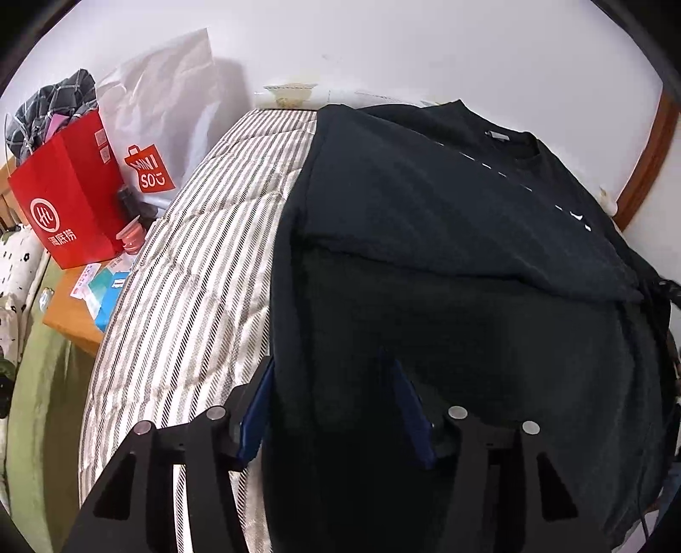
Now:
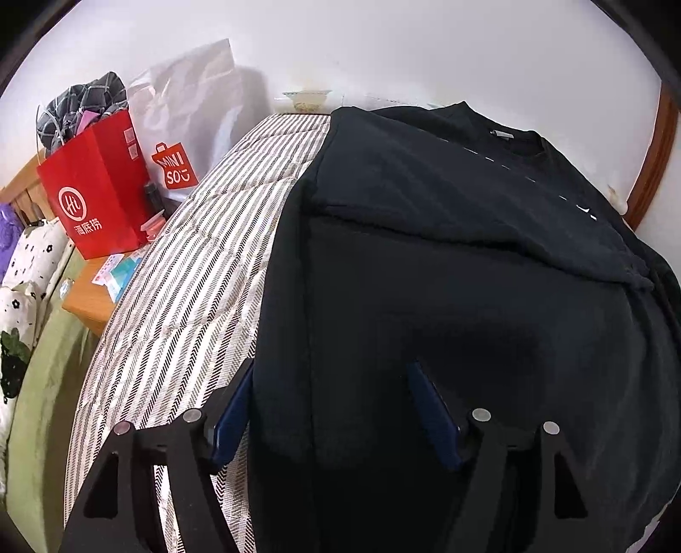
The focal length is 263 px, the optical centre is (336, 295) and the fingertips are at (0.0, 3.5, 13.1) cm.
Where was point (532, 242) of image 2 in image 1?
[535, 273]
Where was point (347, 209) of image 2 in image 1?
[344, 243]
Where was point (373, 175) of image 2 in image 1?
[370, 198]
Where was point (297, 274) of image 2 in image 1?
[293, 325]
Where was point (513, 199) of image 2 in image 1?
[514, 220]
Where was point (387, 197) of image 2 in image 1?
[386, 227]
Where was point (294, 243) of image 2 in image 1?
[288, 288]
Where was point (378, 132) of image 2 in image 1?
[370, 138]
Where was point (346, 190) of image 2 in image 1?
[341, 218]
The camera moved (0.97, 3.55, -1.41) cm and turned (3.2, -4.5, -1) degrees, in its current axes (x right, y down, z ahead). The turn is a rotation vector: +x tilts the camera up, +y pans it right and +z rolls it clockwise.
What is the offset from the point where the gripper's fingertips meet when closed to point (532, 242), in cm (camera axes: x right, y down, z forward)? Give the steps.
Same point in image 1: (535, 273)
Lens distortion: too large to triangulate
Depth by eye ≈ 16.2 cm
Right of the camera ≈ 15.4 cm
Down from the camera ≈ -4.1 cm
Offset = (right, down, depth) − fingertips = (15.4, -4.1, 16.2) − (0.0, 3.5, 13.1) = (15.4, -7.6, 3.1) cm
Between the fingers? no
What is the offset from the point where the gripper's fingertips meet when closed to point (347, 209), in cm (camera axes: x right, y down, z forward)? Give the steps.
Same point in image 1: (344, 243)
Lens distortion: small
Without the rotation = (344, 243) rotated by (-3.2, 4.5, 1) degrees = (365, 258)
Disparity in y = 258 − 209 = 49 px
Pixels from centre = 258 − 295 = -37 px
Depth = (focal length × move down − pixels from centre × move ahead) ÷ disparity = (263 × 3.55 − (-37) × (-1.41)) ÷ 49 = (933.65 − 52.17) ÷ 49 = 881.48 ÷ 49 = 18.0 cm
Right of the camera ≈ 0.7 cm
Down from the camera ≈ -6.1 cm
Offset = (right, down, depth) − fingertips = (0.7, -6.1, 18.0) − (0.0, 3.5, 13.1) = (0.7, -9.6, 4.9) cm
Between the fingers? no
